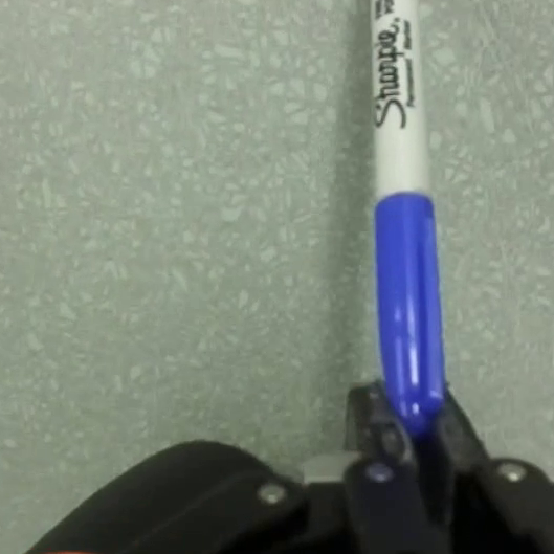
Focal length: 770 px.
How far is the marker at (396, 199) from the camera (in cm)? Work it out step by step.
Real size ~ 1.2 cm
Edges: (375, 201), (429, 198)
Size in pixels = sqrt((429 - 375)**2 + (201 - 198)**2) = 54 px
Distance from the camera = focal length * real size / size in pixels = 770 * 1.2 / 54 = 17.1 cm
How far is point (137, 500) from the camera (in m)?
0.24
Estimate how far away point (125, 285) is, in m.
0.28
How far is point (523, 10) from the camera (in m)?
0.21
